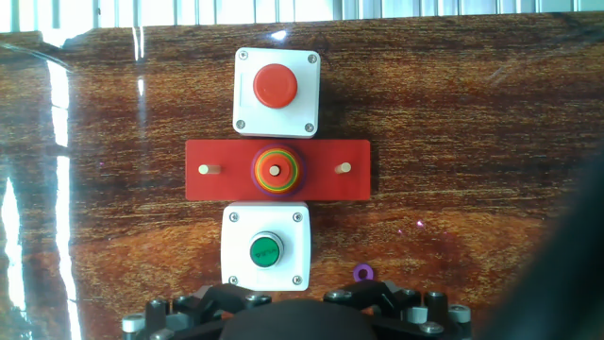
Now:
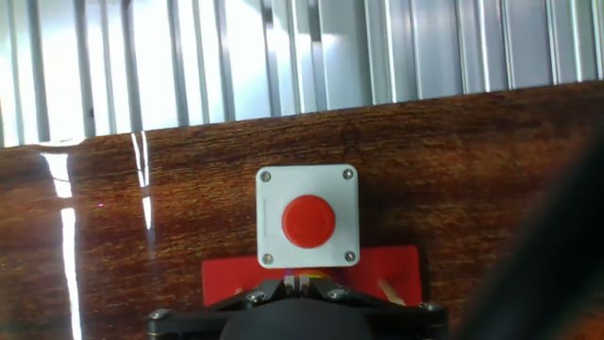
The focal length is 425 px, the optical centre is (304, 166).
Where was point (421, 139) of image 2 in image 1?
[381, 52]
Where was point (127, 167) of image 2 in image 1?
[126, 57]
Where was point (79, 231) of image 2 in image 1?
[81, 109]
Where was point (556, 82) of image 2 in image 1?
[498, 13]
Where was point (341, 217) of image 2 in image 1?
[303, 91]
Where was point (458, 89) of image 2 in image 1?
[415, 12]
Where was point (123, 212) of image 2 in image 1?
[120, 95]
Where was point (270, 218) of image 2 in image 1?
[244, 90]
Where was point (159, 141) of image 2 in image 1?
[155, 36]
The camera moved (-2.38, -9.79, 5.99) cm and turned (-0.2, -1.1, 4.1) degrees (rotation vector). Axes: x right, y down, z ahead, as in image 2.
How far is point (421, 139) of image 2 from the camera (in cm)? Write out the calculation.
Same point in image 1: (381, 52)
Lens distortion: small
With the camera's turn undone = (381, 52) rotated by (0.2, 1.1, -4.1) degrees = (381, 44)
Parallax in y = 44 - 139 = -95 px
Pixels from centre = 44 - 166 = -122 px
Depth = (focal length * move down - pixels from centre * move ahead) / parallax = (425 * (-9.79) - (-122) * 5.99) / (-95) = (-4160.75 - (-730.78)) / (-95) = -3429.97 / (-95) = 36.1 cm
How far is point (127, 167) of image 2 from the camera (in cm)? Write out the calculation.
Same point in image 1: (126, 57)
Lens distortion: small
With the camera's turn undone = (126, 57) rotated by (0.2, 1.1, -4.1) degrees = (128, 69)
Parallax in y = 69 - 167 = -98 px
Pixels from centre = 69 - 166 = -97 px
Depth = (focal length * move down - pixels from centre * move ahead) / parallax = (425 * (-9.79) - (-97) * 5.99) / (-98) = (-4160.75 - (-581.03)) / (-98) = -3579.72 / (-98) = 36.5 cm
